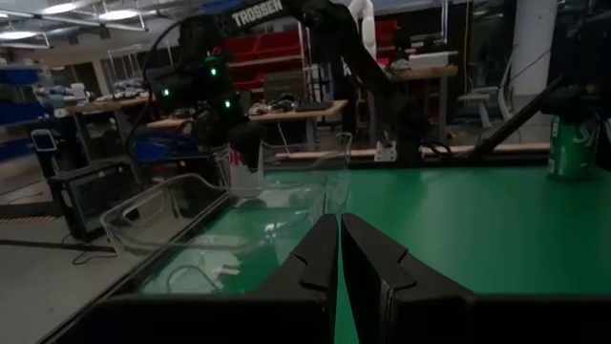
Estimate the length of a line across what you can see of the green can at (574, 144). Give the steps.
True span ≈ 10.0 cm
Opposite edges: (571, 180), (576, 124)
Span in the image = √((576 − 571)² + (180 − 124)²) = 56 px
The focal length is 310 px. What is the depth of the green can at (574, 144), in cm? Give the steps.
Distance from the camera = focal length × true span ÷ span in the image = 310 × 10.0 ÷ 56 = 55.4 cm
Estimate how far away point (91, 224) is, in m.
2.303
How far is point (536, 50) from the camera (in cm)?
355.6
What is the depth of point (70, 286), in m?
1.722
